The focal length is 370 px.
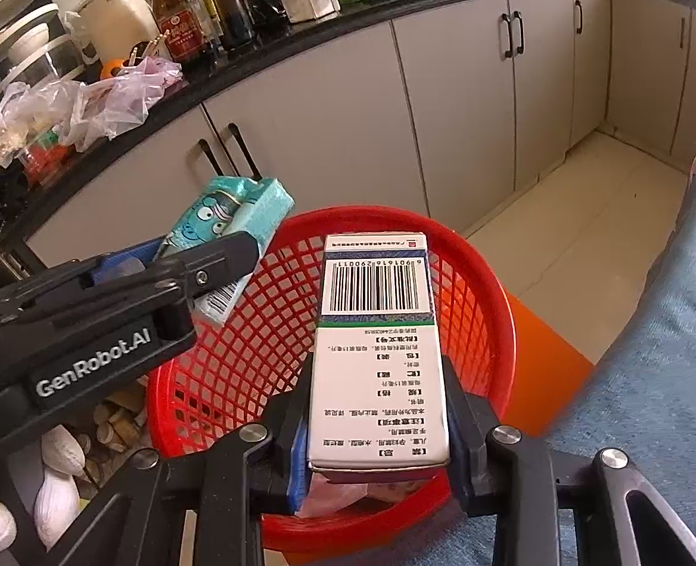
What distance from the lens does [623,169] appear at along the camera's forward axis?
112.9cm

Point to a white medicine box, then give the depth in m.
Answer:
[379,346], 0.095 m

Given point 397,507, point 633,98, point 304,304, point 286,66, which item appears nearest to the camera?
point 397,507

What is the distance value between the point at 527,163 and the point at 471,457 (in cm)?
125.7

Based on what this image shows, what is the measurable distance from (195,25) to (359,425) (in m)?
0.744

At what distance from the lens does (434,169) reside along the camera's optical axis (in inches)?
34.18

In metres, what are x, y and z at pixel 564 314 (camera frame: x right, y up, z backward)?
(0.598, -0.092, -0.884)

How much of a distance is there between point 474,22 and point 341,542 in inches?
36.59

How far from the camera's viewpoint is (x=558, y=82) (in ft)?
3.060

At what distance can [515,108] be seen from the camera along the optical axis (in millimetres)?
896

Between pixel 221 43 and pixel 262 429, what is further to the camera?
pixel 221 43

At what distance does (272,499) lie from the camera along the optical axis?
0.066 metres

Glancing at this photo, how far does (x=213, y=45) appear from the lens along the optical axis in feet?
1.836

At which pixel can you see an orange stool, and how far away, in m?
[546, 361], 0.306 m

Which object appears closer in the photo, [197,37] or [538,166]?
[197,37]

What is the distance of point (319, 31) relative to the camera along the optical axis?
511 millimetres

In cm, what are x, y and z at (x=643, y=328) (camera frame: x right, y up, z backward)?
(14.1, -2.4, -13.2)

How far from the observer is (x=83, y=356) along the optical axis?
0.066 m

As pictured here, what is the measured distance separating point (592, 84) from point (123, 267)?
5.238 ft
